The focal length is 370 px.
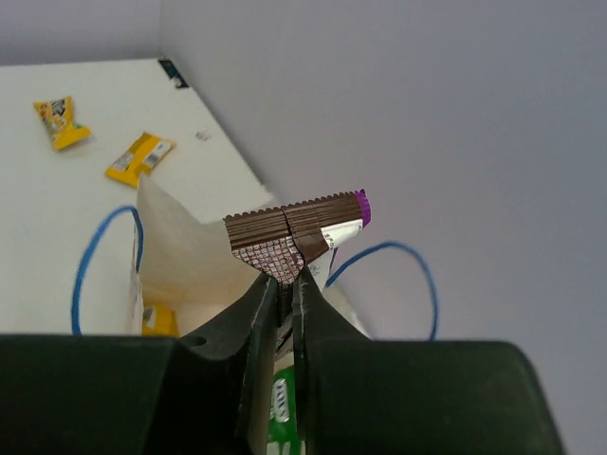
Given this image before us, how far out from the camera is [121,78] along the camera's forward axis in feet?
2.599

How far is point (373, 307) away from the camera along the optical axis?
630mm

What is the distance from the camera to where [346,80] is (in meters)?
0.522

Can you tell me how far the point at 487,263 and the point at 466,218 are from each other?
61 millimetres

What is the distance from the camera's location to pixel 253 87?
69.0cm

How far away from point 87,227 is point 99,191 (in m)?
0.073

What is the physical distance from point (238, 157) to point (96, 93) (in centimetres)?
31.1

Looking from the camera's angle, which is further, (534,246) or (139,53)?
(139,53)

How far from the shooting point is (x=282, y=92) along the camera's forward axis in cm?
63.5

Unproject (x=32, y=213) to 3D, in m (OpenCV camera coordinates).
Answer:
(-0.413, -0.029, 0.560)

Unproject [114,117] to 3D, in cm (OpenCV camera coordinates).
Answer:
(-37.2, -22.8, 72.3)

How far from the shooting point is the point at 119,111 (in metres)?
0.737

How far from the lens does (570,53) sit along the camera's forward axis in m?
0.326

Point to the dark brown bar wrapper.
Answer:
[295,232]

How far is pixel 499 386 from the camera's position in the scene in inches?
1.26

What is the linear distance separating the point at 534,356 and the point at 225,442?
494 millimetres

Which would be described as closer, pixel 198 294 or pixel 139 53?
pixel 198 294

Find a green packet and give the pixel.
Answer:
(285, 403)

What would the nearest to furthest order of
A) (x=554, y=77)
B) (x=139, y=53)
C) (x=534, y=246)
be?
(x=554, y=77) → (x=534, y=246) → (x=139, y=53)
